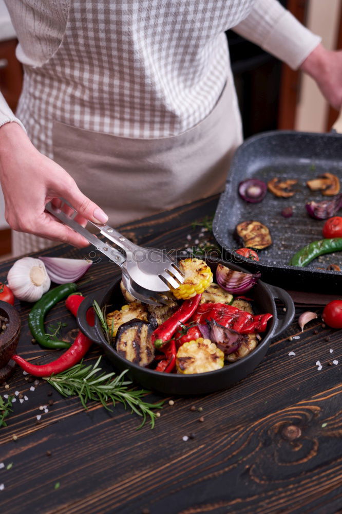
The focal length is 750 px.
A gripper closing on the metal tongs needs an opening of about 49 millimeters.
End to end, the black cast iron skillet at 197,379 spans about 233 millimeters.
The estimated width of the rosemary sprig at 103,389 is 52 millimeters.
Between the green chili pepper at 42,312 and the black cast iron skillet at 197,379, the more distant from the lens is the green chili pepper.
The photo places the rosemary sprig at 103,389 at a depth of 871 millimeters.
